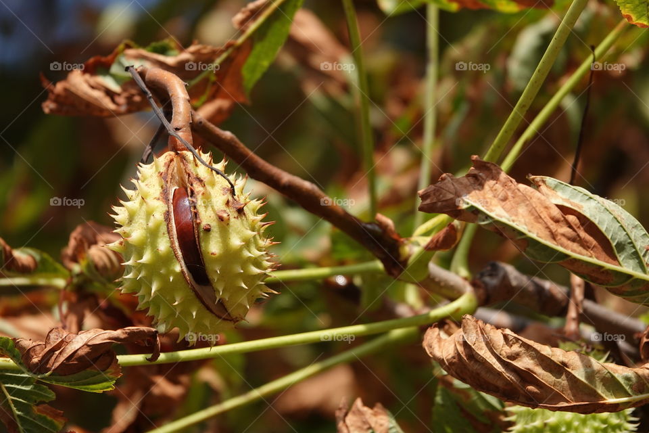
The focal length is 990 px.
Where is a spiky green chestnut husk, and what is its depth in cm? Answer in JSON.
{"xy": [214, 242], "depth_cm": 28.8}
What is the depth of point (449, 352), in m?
0.280
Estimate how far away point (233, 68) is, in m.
0.364
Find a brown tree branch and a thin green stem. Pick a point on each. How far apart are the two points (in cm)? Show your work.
Brown tree branch: at (305, 196), depth ≈ 31.1 cm
Thin green stem: at (307, 336), depth ≈ 29.8 cm
Difference across the image ≈ 4.2 cm
Depth difference = 31.1 − 29.8 = 1.3 cm
Distance = √(difference across the image² + depth difference²) = √(4.2² + 1.3²) = 4.4 cm
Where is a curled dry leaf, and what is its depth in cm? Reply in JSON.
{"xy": [124, 93], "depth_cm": 34.6}
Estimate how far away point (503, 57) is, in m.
0.447
